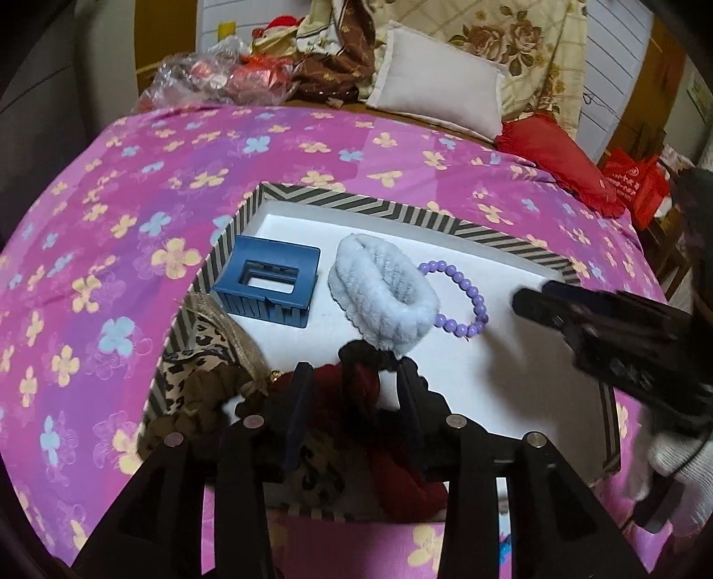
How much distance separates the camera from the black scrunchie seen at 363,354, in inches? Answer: 6.0 inches
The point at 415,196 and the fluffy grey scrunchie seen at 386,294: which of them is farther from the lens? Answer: The point at 415,196
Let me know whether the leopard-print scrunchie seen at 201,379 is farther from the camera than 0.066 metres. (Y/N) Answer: Y
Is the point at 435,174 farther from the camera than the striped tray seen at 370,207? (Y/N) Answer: Y
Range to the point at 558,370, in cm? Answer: 19.4 centimetres
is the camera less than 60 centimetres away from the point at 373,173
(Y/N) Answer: Y
